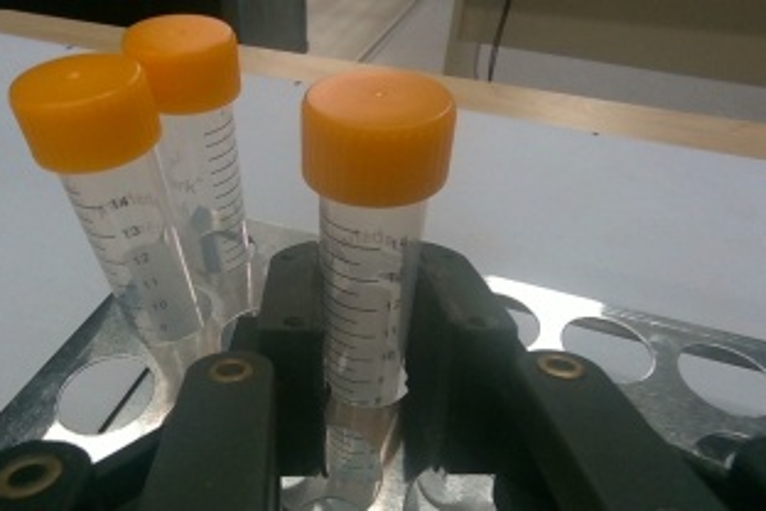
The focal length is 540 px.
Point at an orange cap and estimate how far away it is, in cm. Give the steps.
Position in the image: (82, 104)
Opposite edges: (23, 134), (149, 92)
Size in the image = √((149 - 23)² + (134 - 92)²) = 133 px
Actual size ≈ 2.0 cm
Distance from the camera = focal length × actual size / size in the image = 540 × 2.0 / 133 = 8.1 cm
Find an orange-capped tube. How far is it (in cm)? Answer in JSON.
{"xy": [379, 114], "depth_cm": 6.2}
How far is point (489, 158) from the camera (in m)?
0.309
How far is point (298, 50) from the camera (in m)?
1.984
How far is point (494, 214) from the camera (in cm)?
27.1
